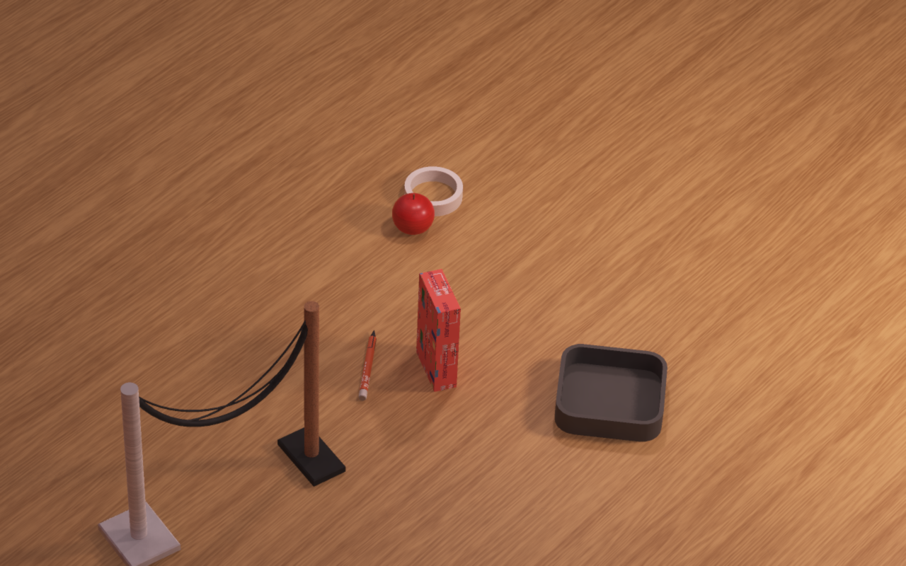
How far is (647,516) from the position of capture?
4.002 metres

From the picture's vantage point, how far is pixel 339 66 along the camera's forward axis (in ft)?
15.487

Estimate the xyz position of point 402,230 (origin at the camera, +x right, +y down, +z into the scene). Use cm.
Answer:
(-8.1, -8.4, 440.0)

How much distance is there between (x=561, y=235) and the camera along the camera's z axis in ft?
14.542

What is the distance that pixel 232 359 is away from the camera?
4204mm

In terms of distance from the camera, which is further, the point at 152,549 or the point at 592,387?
the point at 592,387

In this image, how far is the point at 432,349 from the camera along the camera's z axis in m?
4.128

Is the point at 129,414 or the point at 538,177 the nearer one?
the point at 129,414

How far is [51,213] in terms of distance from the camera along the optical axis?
4426 millimetres

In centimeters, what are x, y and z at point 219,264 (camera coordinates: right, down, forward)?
(-37.2, -3.0, 435.4)

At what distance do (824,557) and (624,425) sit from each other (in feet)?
1.179

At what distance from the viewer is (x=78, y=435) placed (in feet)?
13.377

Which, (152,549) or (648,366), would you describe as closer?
(152,549)

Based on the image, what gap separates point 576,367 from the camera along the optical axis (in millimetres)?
4213

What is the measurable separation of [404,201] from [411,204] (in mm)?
13

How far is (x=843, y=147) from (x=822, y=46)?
0.270m

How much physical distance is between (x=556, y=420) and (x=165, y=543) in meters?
0.627
